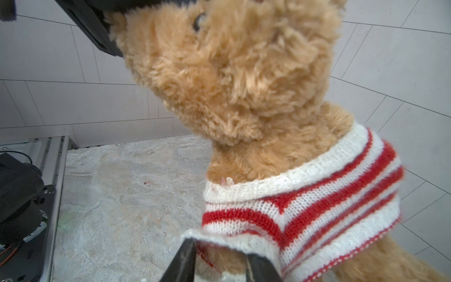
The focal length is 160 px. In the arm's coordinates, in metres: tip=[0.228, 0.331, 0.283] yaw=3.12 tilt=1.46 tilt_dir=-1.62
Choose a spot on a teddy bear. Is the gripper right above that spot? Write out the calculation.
Teddy bear: pixel (244, 73)
Where the gripper would land: below the picture
Error right in the picture ~ -0.003 m
Error up in the picture ~ 0.029 m
Picture right, in the arm's axes = (cos(yaw), sin(yaw)) = (cos(3.12), sin(3.12)) = (-1.000, 0.022)
Picture up, in the arm's axes = (-sin(yaw), cos(yaw)) = (-0.022, -1.000)
Move = error right * picture right + error up * picture up = -0.003 * (-1.000, 0.022) + 0.029 * (-0.022, -1.000) = (0.002, -0.029) m
Goal = tip + move = (0.228, 0.331) + (0.002, -0.029) = (0.230, 0.302) m
Distance to move = sqrt(0.002**2 + (-0.029)**2) = 0.029 m
Lined up (within 0.02 m)? 0.029 >= 0.02, so no
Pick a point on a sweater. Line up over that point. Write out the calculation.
Sweater: pixel (317, 207)
Where the gripper would land: below the picture
Error right in the picture ~ 0.052 m
Error up in the picture ~ 0.006 m
Picture right, in the arm's axes = (cos(yaw), sin(yaw)) = (cos(3.12), sin(3.12)) = (-1.000, 0.022)
Picture up, in the arm's axes = (-sin(yaw), cos(yaw)) = (-0.022, -1.000)
Move = error right * picture right + error up * picture up = 0.052 * (-1.000, 0.022) + 0.006 * (-0.022, -1.000) = (-0.052, -0.005) m
Goal = tip + move = (0.228, 0.331) + (-0.052, -0.005) = (0.176, 0.326) m
Distance to move = sqrt((-0.052)**2 + (-0.005)**2) = 0.052 m
Lined up before moving (within 0.02 m)? 0.052 >= 0.02, so no
